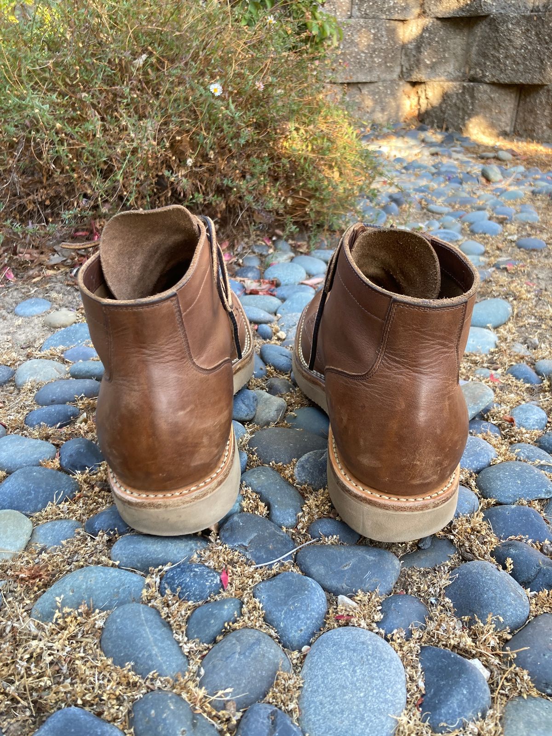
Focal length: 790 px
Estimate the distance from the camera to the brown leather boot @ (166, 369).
0.510 metres
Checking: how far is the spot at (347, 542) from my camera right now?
0.543 metres
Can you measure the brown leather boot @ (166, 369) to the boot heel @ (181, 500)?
0.088 metres
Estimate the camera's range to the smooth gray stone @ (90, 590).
0.496 metres
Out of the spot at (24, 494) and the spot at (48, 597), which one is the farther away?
the spot at (24, 494)
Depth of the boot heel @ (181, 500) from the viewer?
0.520 metres
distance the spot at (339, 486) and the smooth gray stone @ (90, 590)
0.177 metres
